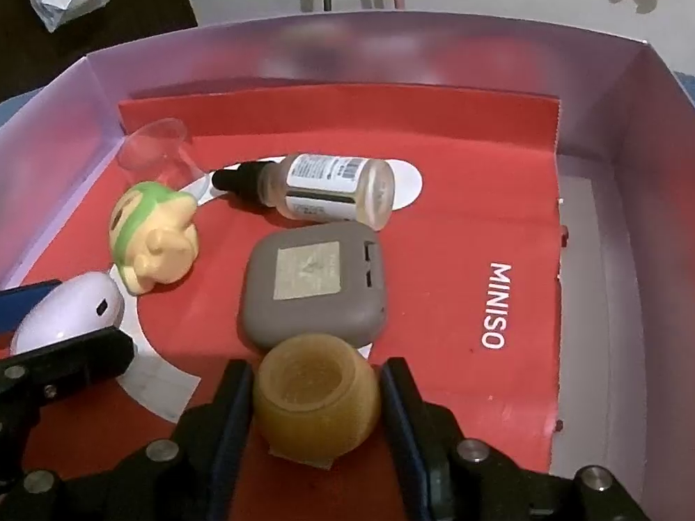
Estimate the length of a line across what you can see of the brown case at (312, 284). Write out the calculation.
True size: about 4.8 cm
Endpoints: (244, 285), (384, 283)
Size in pixels = sqrt((384 - 244)^2 + (285 - 283)^2) = 140 px
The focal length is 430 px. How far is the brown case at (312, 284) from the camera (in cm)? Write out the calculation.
Depth = focal length * true size / size in pixels = 430 * 4.8 / 140 = 14.7 cm
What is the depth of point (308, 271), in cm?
14.4
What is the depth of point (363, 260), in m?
0.142
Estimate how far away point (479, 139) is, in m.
0.184
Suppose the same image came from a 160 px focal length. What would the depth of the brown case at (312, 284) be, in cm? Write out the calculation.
Depth = focal length * true size / size in pixels = 160 * 4.8 / 140 = 5.5 cm
